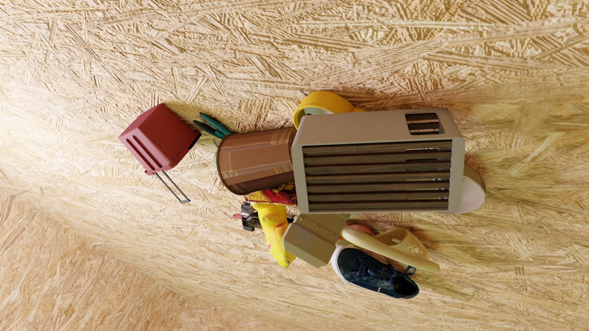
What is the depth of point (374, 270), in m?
1.154
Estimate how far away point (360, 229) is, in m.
1.079
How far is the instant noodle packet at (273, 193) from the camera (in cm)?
94.8
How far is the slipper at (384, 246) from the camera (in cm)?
102.3
